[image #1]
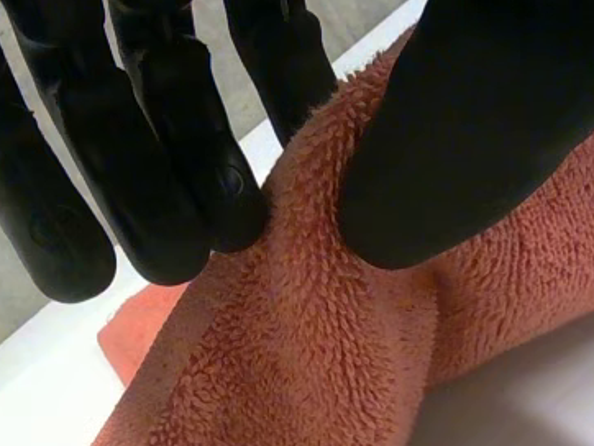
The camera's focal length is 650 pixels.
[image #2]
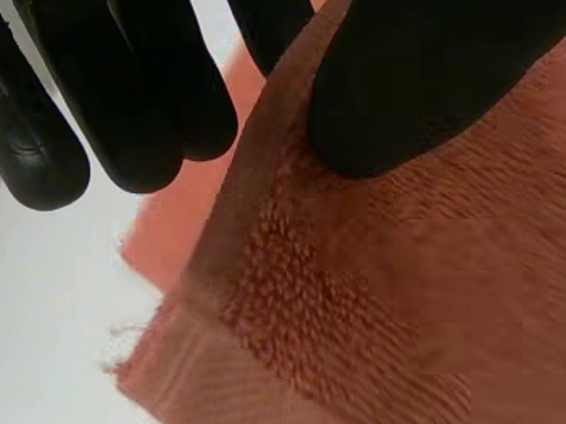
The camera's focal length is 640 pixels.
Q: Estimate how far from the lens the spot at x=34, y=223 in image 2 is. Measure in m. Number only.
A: 0.52
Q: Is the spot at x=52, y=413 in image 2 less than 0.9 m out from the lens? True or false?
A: True.
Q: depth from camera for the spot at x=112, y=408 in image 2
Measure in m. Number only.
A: 0.33
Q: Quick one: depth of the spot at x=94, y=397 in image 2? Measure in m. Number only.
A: 0.34
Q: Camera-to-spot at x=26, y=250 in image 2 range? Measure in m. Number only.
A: 0.51
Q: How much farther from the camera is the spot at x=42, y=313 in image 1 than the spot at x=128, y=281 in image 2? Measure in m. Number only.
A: 0.26
